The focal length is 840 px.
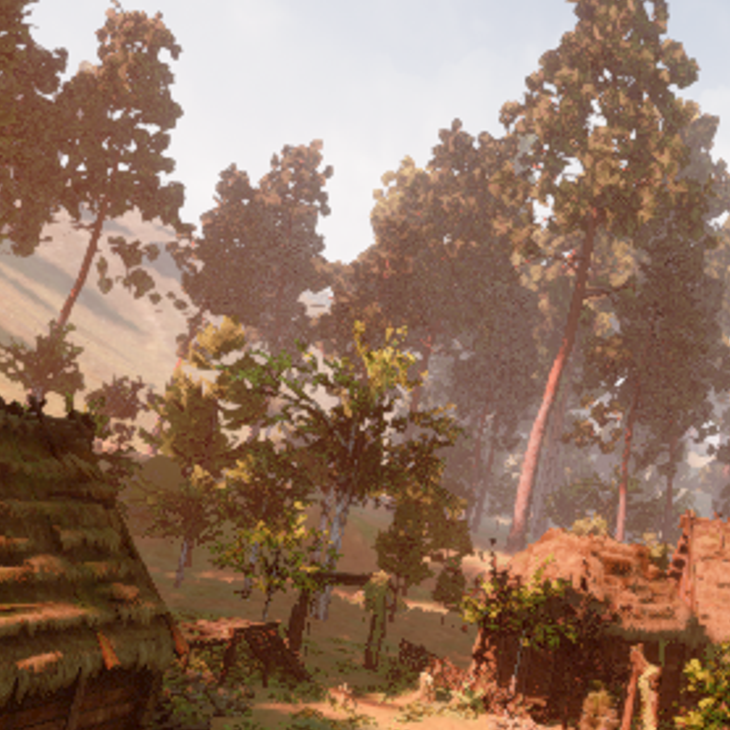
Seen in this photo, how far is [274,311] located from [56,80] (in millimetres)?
26947

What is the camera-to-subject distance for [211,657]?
29.5 meters

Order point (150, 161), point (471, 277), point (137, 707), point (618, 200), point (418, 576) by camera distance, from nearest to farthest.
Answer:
1. point (137, 707)
2. point (418, 576)
3. point (150, 161)
4. point (618, 200)
5. point (471, 277)

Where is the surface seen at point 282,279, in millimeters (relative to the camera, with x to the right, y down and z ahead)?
(-6632, -7730, 79038)

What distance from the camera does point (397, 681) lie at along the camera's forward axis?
32.2m

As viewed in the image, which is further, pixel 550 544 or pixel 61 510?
pixel 550 544

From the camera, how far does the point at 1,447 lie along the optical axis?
791 inches

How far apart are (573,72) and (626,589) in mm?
50064

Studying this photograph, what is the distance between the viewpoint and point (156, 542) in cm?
5192

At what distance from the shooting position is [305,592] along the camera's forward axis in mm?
31916

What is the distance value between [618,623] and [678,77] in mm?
53633

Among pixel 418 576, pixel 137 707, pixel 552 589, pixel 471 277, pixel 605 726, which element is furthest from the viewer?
pixel 471 277

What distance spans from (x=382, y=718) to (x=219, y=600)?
53.1ft

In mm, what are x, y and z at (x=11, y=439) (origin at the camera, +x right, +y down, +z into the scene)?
(-7542, 1676, 20468)

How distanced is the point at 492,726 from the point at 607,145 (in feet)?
167

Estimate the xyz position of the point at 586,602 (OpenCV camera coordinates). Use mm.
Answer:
(8430, 8866, 30233)

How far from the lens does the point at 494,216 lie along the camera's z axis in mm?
76579

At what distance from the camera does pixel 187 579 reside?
45.5 metres

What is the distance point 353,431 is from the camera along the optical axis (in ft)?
137

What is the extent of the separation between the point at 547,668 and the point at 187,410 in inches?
999

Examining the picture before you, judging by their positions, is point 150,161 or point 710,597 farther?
point 150,161

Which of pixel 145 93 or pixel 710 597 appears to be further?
pixel 145 93

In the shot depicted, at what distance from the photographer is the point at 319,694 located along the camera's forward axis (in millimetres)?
28960
